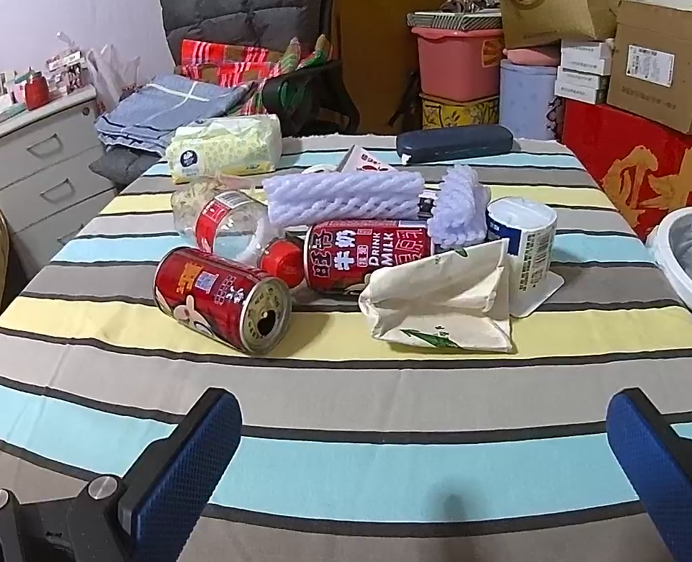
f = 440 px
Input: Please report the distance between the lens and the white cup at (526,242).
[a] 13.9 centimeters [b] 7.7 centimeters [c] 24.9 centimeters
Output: c
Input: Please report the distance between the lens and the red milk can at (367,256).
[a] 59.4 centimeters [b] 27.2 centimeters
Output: b
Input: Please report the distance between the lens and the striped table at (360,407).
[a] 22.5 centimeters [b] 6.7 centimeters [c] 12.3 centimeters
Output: a
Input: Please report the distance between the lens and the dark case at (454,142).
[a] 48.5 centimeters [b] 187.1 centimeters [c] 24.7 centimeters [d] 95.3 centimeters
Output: a
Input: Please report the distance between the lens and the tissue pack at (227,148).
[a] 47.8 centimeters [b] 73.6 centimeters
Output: a
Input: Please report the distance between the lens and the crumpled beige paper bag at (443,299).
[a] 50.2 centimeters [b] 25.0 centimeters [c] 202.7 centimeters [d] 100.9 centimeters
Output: b
